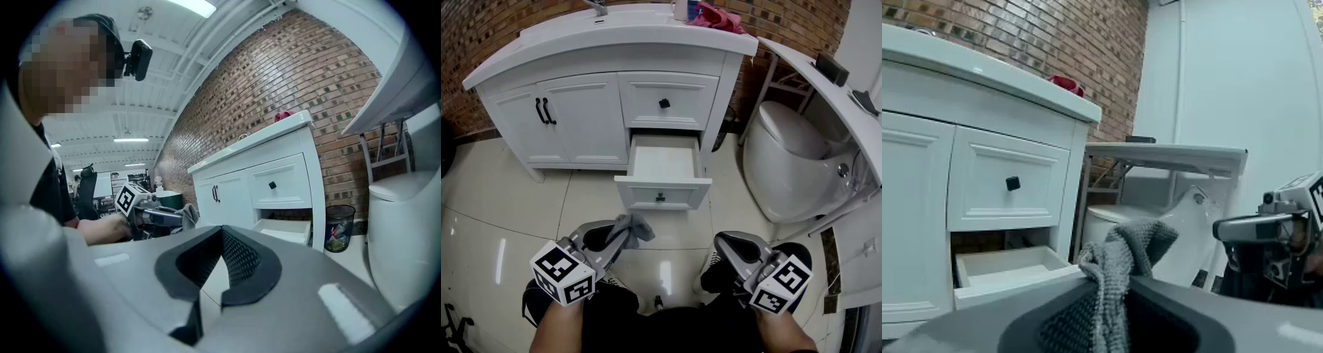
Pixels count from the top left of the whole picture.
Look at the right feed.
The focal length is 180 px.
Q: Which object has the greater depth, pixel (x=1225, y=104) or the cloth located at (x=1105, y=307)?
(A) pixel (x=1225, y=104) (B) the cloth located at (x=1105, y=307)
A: A
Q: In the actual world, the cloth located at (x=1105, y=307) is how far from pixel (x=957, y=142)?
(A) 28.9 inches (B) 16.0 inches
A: B
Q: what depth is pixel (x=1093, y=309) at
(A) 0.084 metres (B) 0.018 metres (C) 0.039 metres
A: A
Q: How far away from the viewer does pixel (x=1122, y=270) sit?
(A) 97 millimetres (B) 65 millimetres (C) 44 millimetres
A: A
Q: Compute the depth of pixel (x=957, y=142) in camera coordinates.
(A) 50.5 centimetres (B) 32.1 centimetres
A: B
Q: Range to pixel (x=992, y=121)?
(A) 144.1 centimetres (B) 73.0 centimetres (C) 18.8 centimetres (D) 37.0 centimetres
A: D
